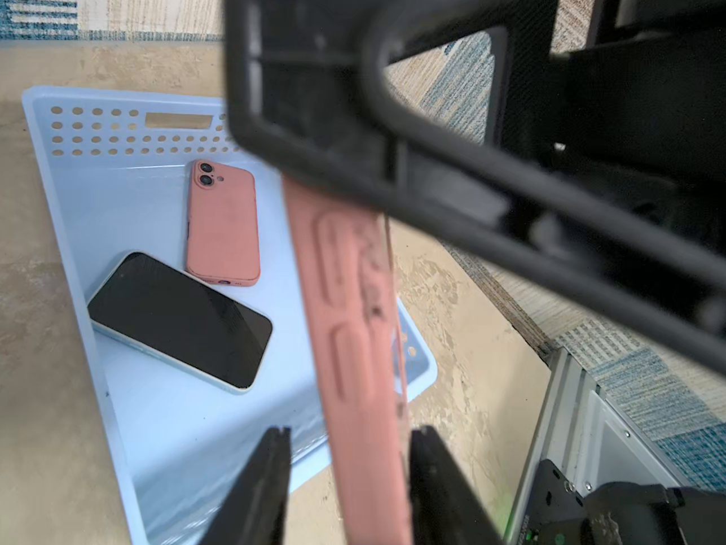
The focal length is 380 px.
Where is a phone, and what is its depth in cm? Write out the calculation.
Position in the image: (153, 308)
Opposite edges: (103, 283), (262, 356)
Size in the image = √((262 − 103)² + (356 − 283)²) = 175 px
Actual size ≈ 14.2 cm
Distance = focal length × actual size / size in the image = 380 × 14.2 / 175 = 30.8 cm
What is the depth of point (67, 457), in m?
0.25
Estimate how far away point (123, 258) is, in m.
0.33
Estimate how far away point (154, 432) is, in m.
0.28
